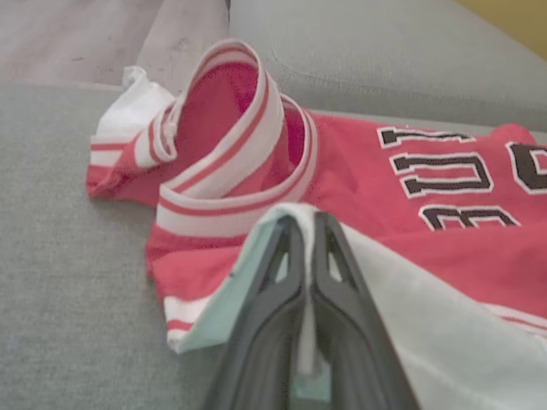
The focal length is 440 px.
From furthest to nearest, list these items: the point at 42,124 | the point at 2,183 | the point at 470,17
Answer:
the point at 470,17 > the point at 42,124 > the point at 2,183

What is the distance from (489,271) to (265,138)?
0.115 metres

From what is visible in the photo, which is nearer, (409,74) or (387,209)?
(387,209)

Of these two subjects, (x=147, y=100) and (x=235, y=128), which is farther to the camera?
(x=147, y=100)

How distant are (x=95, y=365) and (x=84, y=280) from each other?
40mm

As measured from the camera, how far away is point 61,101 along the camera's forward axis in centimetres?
32.0

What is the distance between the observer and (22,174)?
23.4 centimetres

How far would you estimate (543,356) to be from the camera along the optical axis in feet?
0.450

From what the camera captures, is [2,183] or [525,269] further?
[2,183]

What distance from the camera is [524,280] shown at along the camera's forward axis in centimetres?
18.8

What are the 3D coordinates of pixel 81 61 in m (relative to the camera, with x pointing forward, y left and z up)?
(1.233, 0.532, 0.402)

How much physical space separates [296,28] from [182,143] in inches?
19.65

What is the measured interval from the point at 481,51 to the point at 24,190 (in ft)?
2.223

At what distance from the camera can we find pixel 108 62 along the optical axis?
124.3cm

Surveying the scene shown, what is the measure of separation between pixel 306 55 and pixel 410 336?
1.641 feet

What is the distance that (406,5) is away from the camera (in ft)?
2.680

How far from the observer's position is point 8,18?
138.5 cm

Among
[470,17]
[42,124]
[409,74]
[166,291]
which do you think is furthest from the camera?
[470,17]

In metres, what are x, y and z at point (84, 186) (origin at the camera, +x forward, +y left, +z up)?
(0.231, 0.097, 0.010)

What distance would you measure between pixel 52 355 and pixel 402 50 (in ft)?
1.906

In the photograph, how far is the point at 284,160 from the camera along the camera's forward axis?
7.98 inches

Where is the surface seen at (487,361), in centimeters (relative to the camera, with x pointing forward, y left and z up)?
(13.0, -6.6, -4.8)

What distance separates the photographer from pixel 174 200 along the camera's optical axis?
0.185 m
